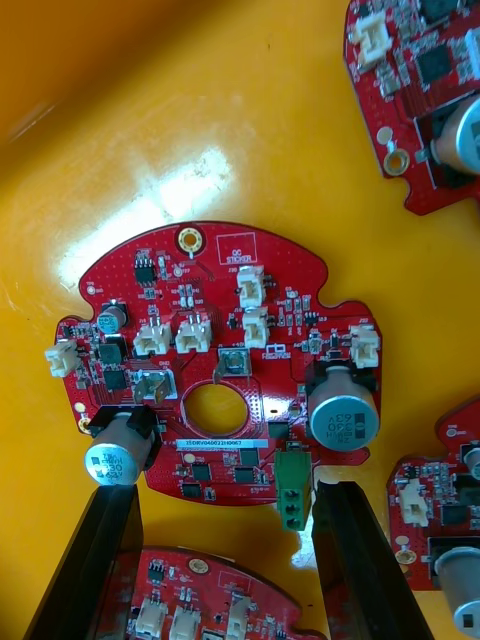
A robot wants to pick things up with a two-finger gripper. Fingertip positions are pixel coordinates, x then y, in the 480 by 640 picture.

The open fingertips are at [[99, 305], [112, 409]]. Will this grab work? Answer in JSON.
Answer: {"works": false, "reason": "too_narrow"}

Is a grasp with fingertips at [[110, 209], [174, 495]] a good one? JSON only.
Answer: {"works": true}

